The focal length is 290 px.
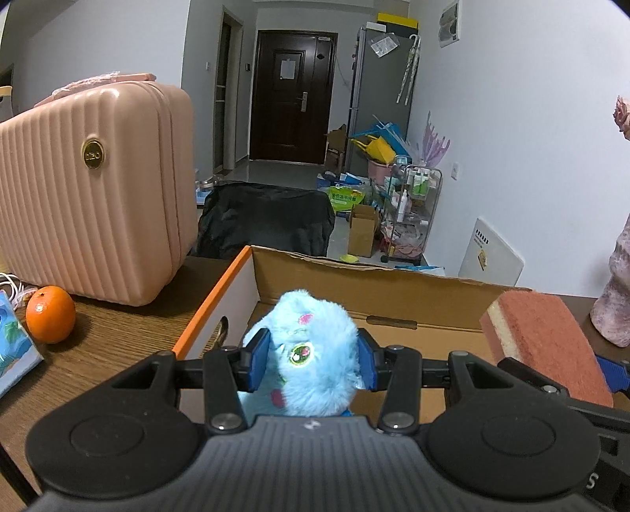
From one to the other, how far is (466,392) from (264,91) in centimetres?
463.2

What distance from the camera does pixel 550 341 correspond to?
12.2 centimetres

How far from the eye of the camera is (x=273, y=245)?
108.9cm

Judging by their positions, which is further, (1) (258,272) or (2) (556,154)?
(2) (556,154)

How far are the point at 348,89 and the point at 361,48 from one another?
5.935ft

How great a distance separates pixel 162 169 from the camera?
24.2cm

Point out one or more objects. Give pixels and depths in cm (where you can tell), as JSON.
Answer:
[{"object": "fluffy blue plush toy", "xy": [315, 355], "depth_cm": 13.1}, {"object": "brown wooden table", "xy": [118, 347], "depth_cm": 23.7}, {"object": "open cardboard box", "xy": [354, 284], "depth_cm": 29.7}, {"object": "pink ribbed suitcase", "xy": [91, 197], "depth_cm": 20.5}, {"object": "sponge", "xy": [543, 343], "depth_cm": 12.2}, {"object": "blue packet", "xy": [12, 351]}]

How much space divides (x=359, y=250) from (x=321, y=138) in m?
2.882

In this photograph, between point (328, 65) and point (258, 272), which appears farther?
point (328, 65)

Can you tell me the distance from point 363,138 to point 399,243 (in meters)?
1.083

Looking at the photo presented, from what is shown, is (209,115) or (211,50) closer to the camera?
(211,50)

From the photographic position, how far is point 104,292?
0.259 metres

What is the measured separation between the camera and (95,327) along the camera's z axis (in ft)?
0.822

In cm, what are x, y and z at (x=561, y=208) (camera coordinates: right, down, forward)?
(77.1, -17.0, 66.1)

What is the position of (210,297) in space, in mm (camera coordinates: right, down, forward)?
(-78, 26, 213)

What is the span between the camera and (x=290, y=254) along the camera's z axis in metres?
0.290

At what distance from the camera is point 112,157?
0.188 metres

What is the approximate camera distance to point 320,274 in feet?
0.974
